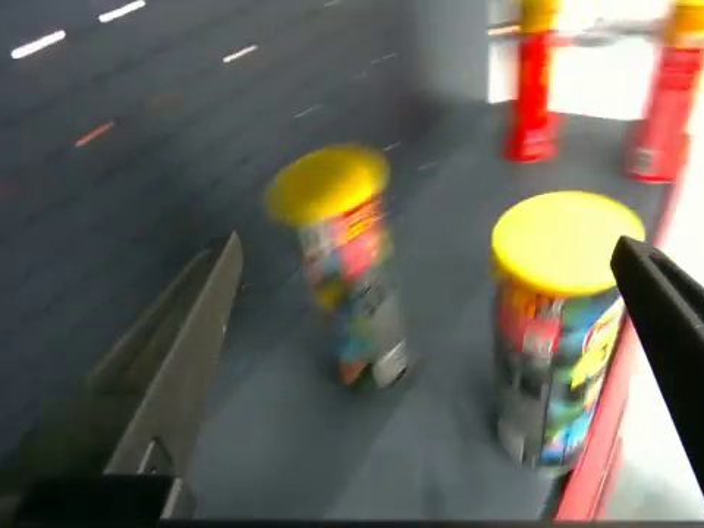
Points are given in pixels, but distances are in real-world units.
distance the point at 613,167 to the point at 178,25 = 53 centimeters
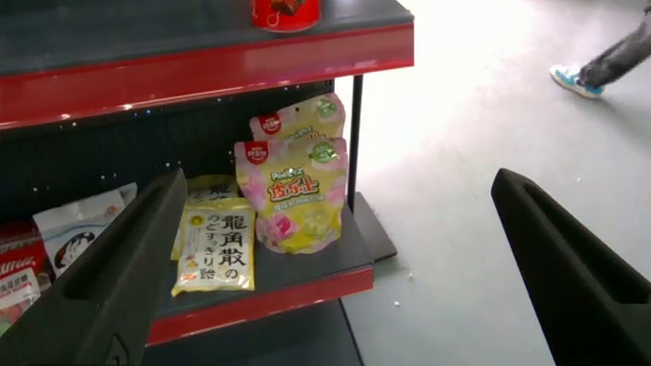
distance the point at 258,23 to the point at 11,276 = 57 centimeters
